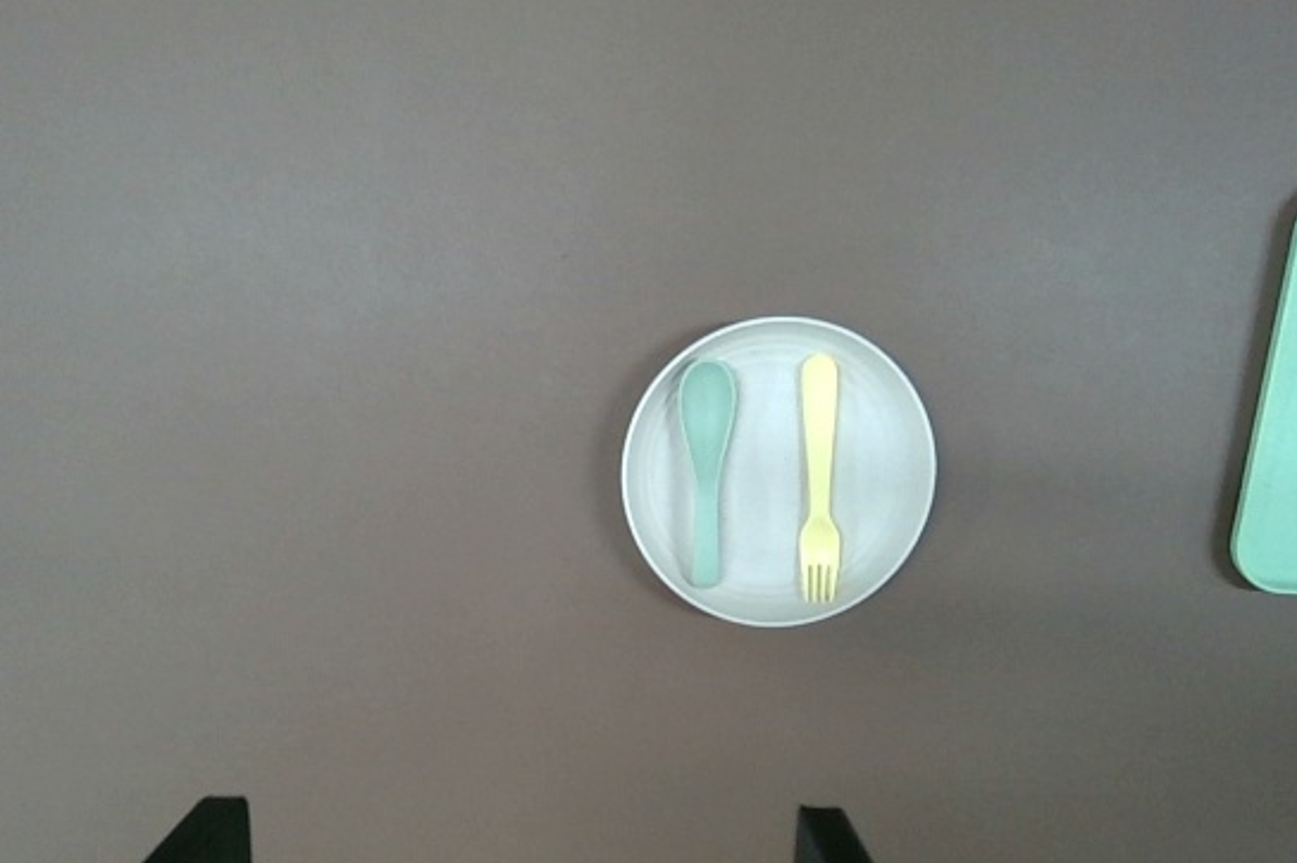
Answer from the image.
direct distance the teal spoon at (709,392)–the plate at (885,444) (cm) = 12.1
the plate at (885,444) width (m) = 0.200
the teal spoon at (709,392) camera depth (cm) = 59.1
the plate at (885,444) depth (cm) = 60.1
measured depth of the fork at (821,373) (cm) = 59.1
